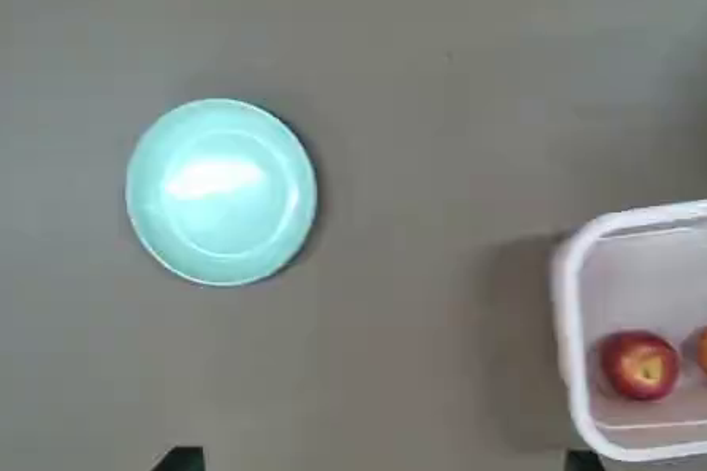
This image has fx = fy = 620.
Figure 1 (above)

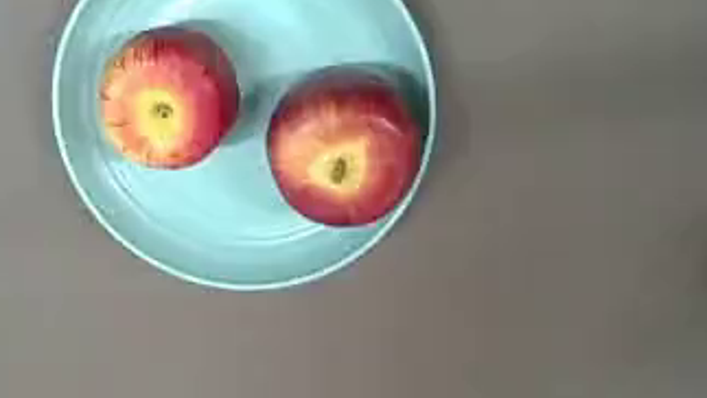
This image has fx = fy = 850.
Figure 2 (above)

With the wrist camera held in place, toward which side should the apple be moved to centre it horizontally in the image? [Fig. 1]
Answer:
Left.
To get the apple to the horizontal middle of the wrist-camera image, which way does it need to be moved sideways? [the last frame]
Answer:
Right.
